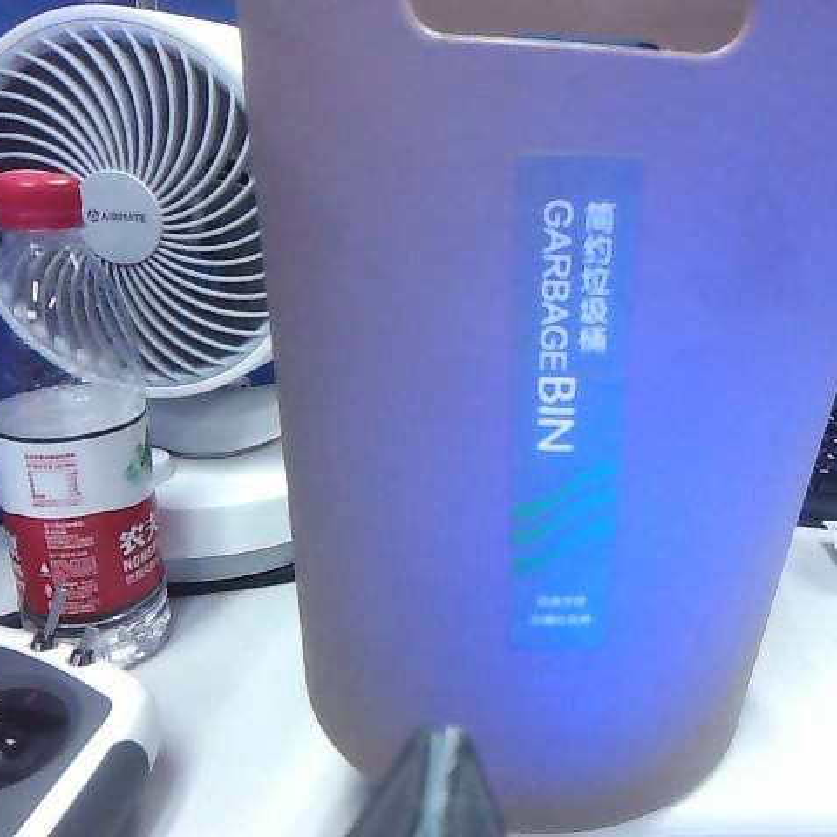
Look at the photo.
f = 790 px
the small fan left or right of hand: left
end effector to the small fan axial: 32.8 centimeters
